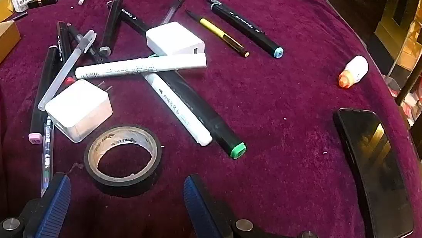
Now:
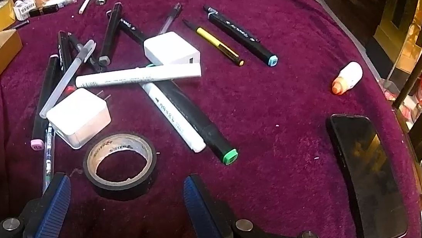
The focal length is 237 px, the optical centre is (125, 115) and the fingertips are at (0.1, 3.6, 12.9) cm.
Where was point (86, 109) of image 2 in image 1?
[87, 101]
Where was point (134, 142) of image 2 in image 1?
[138, 135]
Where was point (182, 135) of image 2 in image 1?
[187, 128]
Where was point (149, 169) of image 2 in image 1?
[153, 164]
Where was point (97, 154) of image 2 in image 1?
[99, 148]
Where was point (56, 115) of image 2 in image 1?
[55, 108]
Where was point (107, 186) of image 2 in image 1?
[110, 181]
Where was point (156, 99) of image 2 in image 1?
[160, 90]
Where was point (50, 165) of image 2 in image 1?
[49, 159]
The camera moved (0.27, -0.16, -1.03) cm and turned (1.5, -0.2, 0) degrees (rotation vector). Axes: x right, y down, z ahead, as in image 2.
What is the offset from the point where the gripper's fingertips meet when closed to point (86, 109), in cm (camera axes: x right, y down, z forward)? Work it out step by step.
Same point in image 1: (87, 101)
Lens distortion: small
With the camera's turn undone = (87, 101) rotated by (-1.5, 0.2, 0) degrees = (88, 107)
Parallax in x = 88 − 86 = 2 px, too small to triangulate
Depth by eye ≈ 22.2 cm
Right of the camera = (x − centre x) × depth / focal length = (86 − 125) × 22.2 / 237 = -3.7 cm
Down from the camera = (y − centre y) × depth / focal length = (109 − 115) × 22.2 / 237 = -0.6 cm
Offset = (right, down, depth) − fingertips = (-3.7, -0.6, 22.2) − (0.1, 3.6, 12.9) = (-3.8, -4.2, 9.3) cm
Is that point where the fingertips would close? no
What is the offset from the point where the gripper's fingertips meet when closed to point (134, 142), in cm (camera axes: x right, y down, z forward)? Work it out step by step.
Same point in image 1: (138, 135)
Lens distortion: small
With the camera's turn undone = (138, 135) rotated by (-1.5, 0.2, 0) degrees = (139, 141)
Parallax in x = 139 − 134 = 5 px, too small to triangulate
Depth by eye ≈ 20.0 cm
Right of the camera = (x − centre x) × depth / focal length = (134 − 125) × 20.0 / 237 = 0.8 cm
Down from the camera = (y − centre y) × depth / focal length = (142 − 115) × 20.0 / 237 = 2.3 cm
Offset = (right, down, depth) − fingertips = (0.8, 2.3, 20.0) − (0.1, 3.6, 12.9) = (0.7, -1.3, 7.1) cm
Is that point where the fingertips would close? no
